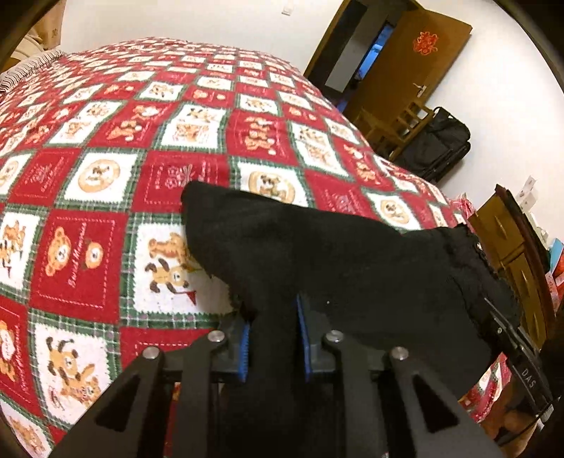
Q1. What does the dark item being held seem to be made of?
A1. Soft black fabric

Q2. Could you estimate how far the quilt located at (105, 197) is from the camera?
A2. approximately 15.3 centimeters

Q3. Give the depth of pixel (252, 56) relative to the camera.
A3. approximately 68.8 centimeters

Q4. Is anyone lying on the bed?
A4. No, nobody is.

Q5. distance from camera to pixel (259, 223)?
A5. approximately 12.4 centimeters

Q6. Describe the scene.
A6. A gripper holds a dark piece of clothing over a bed in a bedroom. The bed has a red and white patchwork cover with teddy bear pictures. Behind it are a brown door, a chair with a black bag on it, and a wooden piece of furniture to the right.

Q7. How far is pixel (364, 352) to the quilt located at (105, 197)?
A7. approximately 22.8 centimeters

